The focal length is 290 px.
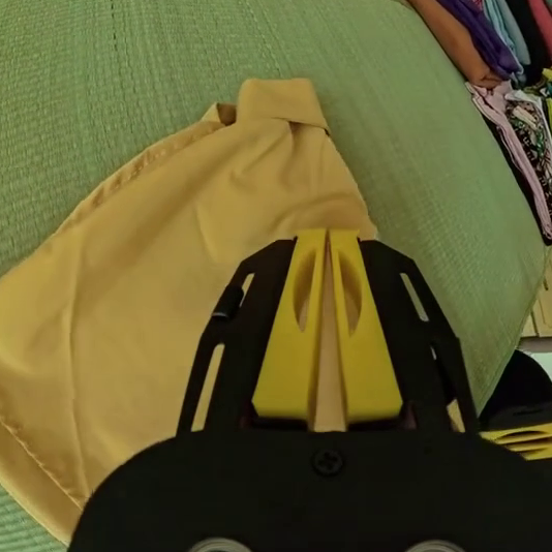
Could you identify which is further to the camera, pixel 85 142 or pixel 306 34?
pixel 306 34

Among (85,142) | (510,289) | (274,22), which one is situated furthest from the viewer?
(510,289)

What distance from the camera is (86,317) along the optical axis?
0.18 metres

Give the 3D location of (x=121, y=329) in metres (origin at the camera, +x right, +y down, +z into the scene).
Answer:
(-0.107, 0.038, 0.188)

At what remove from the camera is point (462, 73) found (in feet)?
1.91

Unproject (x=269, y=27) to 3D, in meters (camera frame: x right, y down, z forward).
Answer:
(-0.025, -0.340, 0.311)

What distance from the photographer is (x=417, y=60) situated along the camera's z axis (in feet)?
1.53

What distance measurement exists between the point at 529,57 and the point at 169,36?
139.1 centimetres

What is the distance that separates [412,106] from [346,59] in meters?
0.15

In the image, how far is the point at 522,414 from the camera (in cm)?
24.3

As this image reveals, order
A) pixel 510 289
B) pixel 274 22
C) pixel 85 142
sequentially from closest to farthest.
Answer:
1. pixel 85 142
2. pixel 274 22
3. pixel 510 289

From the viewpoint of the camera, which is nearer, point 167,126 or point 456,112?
point 167,126

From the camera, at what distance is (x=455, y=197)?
1.366 feet

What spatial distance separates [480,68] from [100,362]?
3.186 feet

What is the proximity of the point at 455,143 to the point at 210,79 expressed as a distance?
18.54 inches

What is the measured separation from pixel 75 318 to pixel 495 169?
0.81m

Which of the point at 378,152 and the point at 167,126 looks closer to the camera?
the point at 167,126

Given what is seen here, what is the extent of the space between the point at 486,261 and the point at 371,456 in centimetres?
52.0

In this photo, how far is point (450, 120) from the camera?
1.546 ft

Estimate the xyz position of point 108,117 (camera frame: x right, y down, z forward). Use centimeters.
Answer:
(-16.6, -14.1, 22.7)

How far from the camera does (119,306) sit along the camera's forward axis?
0.621 ft

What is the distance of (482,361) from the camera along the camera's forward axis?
1.247 ft

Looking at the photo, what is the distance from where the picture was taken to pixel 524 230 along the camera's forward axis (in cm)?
55.1
